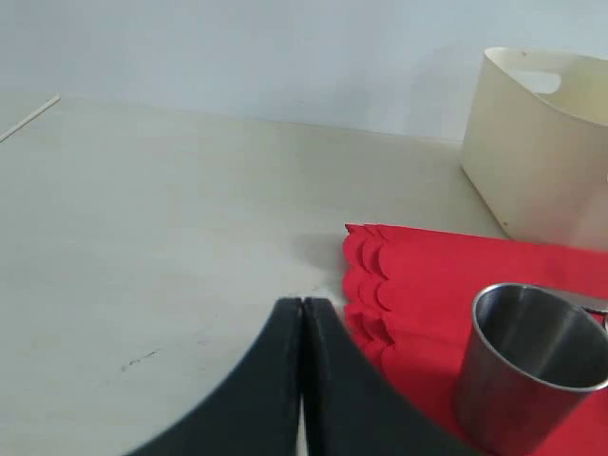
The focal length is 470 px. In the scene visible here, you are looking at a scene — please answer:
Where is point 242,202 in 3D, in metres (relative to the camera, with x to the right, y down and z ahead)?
(-0.063, -0.004, 0.497)

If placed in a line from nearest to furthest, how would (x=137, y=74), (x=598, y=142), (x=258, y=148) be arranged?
(x=598, y=142), (x=258, y=148), (x=137, y=74)

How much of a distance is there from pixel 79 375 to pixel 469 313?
0.930 feet

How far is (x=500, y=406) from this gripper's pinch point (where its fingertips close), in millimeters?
182

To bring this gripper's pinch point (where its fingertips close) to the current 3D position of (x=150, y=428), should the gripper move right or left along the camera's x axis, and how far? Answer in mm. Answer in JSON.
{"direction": "left", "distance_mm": 91}

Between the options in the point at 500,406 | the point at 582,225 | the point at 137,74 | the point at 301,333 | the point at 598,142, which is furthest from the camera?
the point at 137,74

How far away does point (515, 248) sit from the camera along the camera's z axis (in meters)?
0.441

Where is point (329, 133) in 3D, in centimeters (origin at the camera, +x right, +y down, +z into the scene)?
(3.9, -10.8, 68.4)

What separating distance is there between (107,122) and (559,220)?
55.4 centimetres

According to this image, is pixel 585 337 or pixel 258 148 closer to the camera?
pixel 585 337

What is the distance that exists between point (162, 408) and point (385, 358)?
0.146m

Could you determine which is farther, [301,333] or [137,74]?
[137,74]

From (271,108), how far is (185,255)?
341 mm

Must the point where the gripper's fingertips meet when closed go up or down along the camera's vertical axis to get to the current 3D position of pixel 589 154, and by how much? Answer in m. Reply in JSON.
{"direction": "up", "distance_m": 0.076}

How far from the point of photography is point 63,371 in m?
0.305

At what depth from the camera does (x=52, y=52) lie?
665 mm

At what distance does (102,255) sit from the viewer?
1.325ft

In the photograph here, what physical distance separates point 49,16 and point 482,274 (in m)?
0.631

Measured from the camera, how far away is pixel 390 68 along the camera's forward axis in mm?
650

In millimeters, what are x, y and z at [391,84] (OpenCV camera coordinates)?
(127, -174, 662)

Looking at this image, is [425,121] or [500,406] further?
[425,121]

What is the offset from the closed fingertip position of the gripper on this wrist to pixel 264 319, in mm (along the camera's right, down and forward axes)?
(-30, 54, 237)

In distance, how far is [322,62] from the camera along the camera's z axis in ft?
2.135

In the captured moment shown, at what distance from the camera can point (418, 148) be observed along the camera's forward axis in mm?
667

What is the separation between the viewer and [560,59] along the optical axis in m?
0.599

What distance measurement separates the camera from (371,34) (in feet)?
2.055

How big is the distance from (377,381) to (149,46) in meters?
0.664
